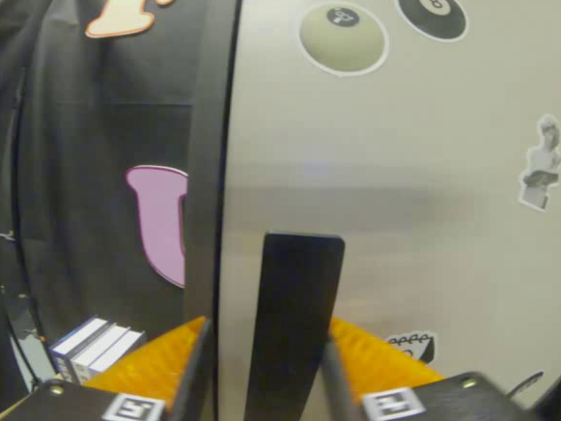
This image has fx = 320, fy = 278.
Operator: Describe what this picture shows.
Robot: A gripper with orange parts is in front of a silver door with a black handle and several stickers or magnets, beside a dark sheet with colourful cut-out shapes on it.
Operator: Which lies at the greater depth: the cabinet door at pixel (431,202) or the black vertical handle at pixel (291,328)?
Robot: the cabinet door
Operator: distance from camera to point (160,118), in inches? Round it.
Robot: 22 inches
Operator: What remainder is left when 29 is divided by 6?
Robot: The remainder is 5.
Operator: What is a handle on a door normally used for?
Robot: It is gripped to pull the door open or push it shut.
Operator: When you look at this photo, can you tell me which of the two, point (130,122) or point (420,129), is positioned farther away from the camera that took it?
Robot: point (130,122)
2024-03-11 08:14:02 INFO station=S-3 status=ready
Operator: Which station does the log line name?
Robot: Station S-3
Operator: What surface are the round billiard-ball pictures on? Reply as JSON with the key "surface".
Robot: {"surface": "silver door"}
